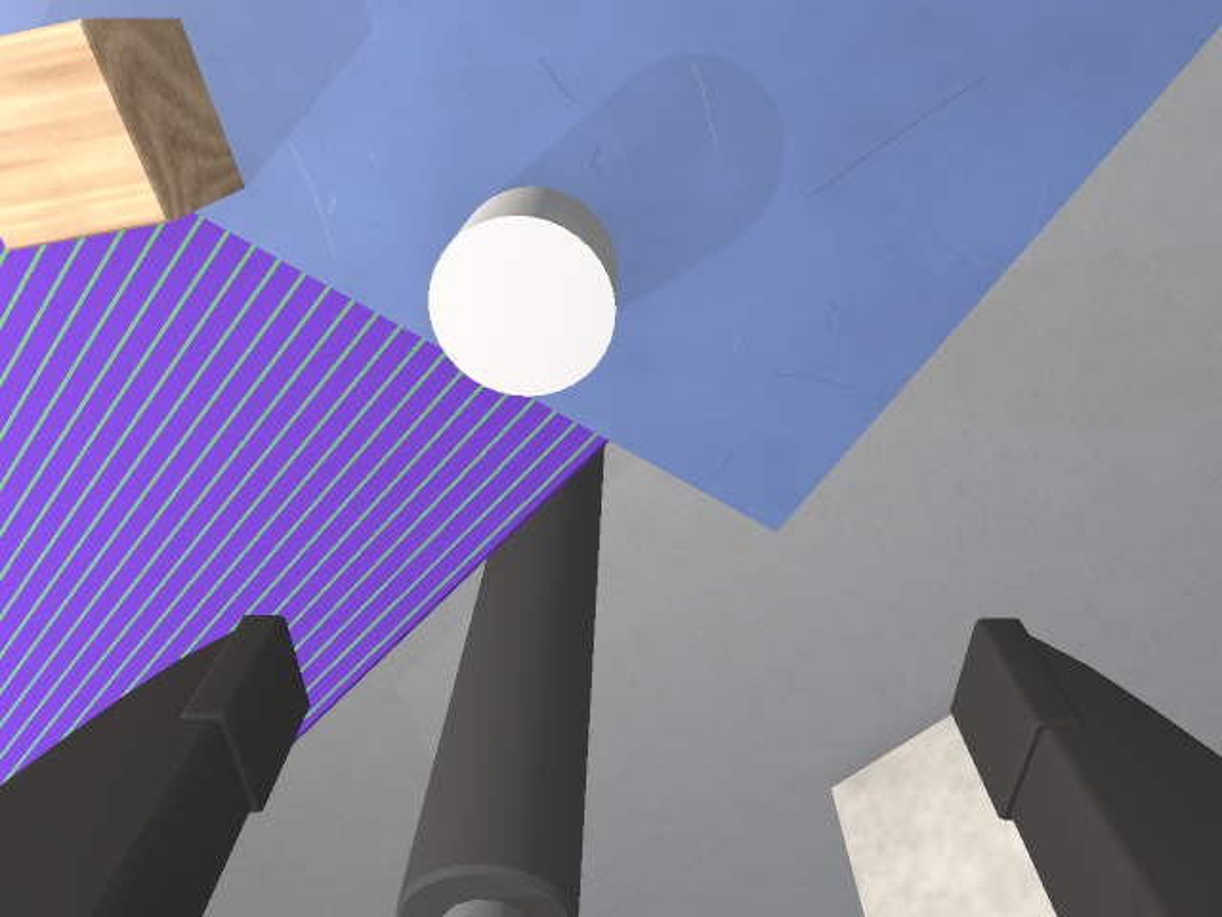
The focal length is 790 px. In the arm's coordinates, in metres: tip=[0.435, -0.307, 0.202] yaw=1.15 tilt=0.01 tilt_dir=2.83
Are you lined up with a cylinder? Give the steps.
Cylinder: at (526, 293)
Going straight down, the gripper lands at: (628, 320)
Error right in the image ≈ -0.027 m
Error up in the image ≈ 0.021 m
Image right, in the arm's axes = (cos(yaw), sin(yaw)) = (cos(1.15), sin(1.15)) = (0.408, 0.913)
Image up, in the arm's axes = (-sin(yaw), cos(yaw)) = (-0.913, 0.408)
Move = error right × image right + error up × image up = -0.027 × (0.408, 0.913) + 0.021 × (-0.913, 0.408) = (-0.030, -0.016) m
Goal = tip + move = (0.435, -0.307) + (-0.030, -0.016) = (0.405, -0.323) m
Distance to move = √((-0.030)² + (-0.016)²) = 0.034 m
Lined up (within 0.02 m)? 0.034 ≥ 0.02, so no
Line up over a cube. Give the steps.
Cube: at (105, 130)
Going straight down, the gripper lands at: (628, 320)
Error right in the image ≈ -0.123 m
Error up in the image ≈ 0.063 m
Image right, in the arm's axes = (cos(yaw), sin(yaw)) = (cos(1.15), sin(1.15)) = (0.408, 0.913)
Image up, in the arm's axes = (-sin(yaw), cos(yaw)) = (-0.913, 0.408)
Move = error right × image right + error up × image up = -0.123 × (0.408, 0.913) + 0.063 × (-0.913, 0.408) = (-0.108, -0.087) m
Goal = tip + move = (0.435, -0.307) + (-0.108, -0.087) = (0.327, -0.394) m
Distance to move = √((-0.108)² + (-0.087)²) = 0.139 m
Lined up before the move (within 0.02 m)? 0.139 ≥ 0.02, so no
